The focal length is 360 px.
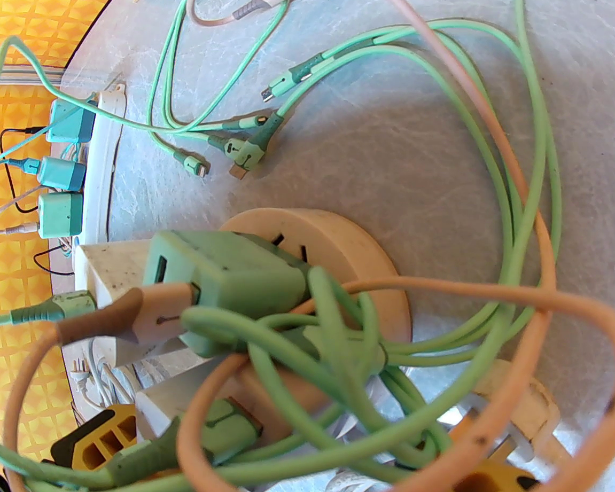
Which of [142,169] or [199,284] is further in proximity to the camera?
[142,169]

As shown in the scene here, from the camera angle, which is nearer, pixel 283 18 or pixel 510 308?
pixel 510 308

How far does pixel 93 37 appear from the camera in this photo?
41.2 centimetres

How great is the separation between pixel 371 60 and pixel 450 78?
0.120 feet

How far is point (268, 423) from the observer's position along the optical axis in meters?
0.077

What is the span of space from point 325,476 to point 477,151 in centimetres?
17.1

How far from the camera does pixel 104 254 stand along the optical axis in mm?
127

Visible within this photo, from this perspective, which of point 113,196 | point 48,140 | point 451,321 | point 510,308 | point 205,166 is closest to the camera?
point 510,308

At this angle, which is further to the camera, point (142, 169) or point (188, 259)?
point (142, 169)

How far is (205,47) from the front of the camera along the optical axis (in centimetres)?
20.7

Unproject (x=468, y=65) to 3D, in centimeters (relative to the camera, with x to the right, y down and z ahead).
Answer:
(5.9, -6.8, 10.9)

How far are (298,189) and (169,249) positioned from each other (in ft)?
0.260

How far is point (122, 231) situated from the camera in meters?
0.290

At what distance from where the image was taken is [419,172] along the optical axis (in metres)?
0.127

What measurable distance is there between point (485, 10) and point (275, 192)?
5.08 inches

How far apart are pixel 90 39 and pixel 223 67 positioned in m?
0.449

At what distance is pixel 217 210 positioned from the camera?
0.200 metres

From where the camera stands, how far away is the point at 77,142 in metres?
0.267

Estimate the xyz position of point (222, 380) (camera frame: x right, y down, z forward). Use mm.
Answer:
(-20, 31, 79)

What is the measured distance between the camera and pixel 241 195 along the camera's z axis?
0.610 feet

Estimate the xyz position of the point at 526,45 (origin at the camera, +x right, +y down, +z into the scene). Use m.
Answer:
(0.080, -0.075, 0.095)

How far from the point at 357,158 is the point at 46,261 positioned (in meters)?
0.725

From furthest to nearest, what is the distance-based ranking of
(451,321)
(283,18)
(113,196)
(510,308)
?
(113,196) > (283,18) > (451,321) > (510,308)
